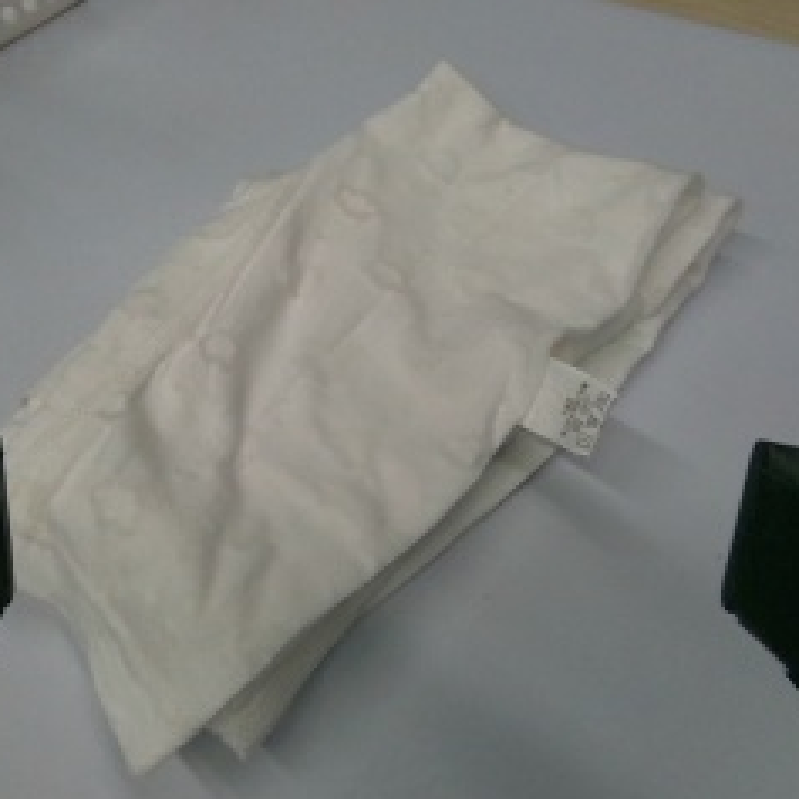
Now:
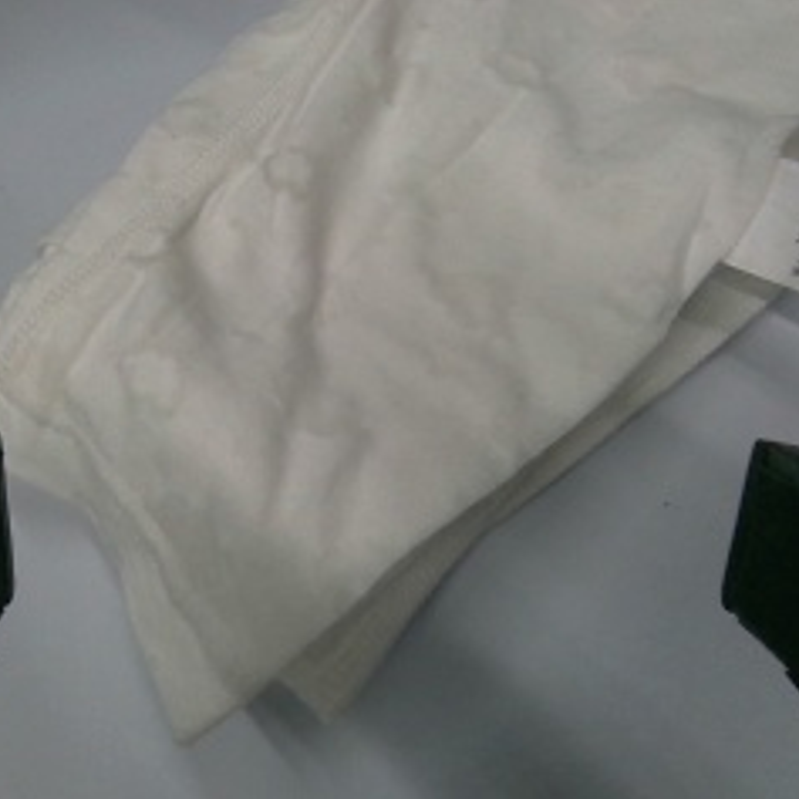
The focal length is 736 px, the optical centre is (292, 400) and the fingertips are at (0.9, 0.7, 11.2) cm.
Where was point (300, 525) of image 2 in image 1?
[224, 614]
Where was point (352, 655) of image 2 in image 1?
[262, 708]
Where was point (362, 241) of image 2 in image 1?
[272, 401]
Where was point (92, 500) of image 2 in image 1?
[66, 600]
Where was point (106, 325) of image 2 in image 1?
[81, 465]
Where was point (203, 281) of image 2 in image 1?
[154, 432]
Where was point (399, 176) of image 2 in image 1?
[300, 353]
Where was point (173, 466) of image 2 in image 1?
[132, 573]
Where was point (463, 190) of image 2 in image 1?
[346, 365]
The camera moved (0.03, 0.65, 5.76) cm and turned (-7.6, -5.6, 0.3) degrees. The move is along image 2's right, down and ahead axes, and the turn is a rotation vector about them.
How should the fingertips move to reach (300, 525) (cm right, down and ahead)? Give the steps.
Same point in image 1: (224, 614)
Lens distortion: small, but there's too little parallax to triangulate reliably
Depth ≈ 12.5 cm
Right of the camera = (x - centre x) · depth / focal length = (300 - 292) · 12.5 / 736 = 0.1 cm
Down from the camera = (y - centre y) · depth / focal length = (525 - 400) · 12.5 / 736 = 2.1 cm
Offset = (right, down, depth) - fingertips = (0.1, 2.1, 12.5) - (0.9, 0.7, 11.2) = (-0.8, 1.4, 1.3) cm
Between the fingers? maybe
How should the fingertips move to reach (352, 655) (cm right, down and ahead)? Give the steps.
Same point in image 1: (262, 708)
Lens distortion: small
Corrected for the turn = (262, 708) rotated by (7.6, 5.6, -0.3) degrees = (335, 599)
Parallax in y = 599 - 655 = -56 px
Pixels from centre = 599 - 400 = 199 px
Depth = (focal length · move down - pixels from centre · move ahead) / parallax = (736 · 0.65 - 199 · 5.76) / (-56) = (478.4 - 1146.24) / (-56) = -667.84 / (-56) = 11.9 cm
Right of the camera = (x - centre x) · depth / focal length = (352 - 292) · 11.9 / 736 = 1.0 cm
Down from the camera = (y - centre y) · depth / focal length = (655 - 400) · 11.9 / 736 = 4.1 cm
Offset = (right, down, depth) - fingertips = (1.0, 4.1, 11.9) - (0.9, 0.7, 11.2) = (0.1, 3.4, 0.7) cm
Between the fingers? no
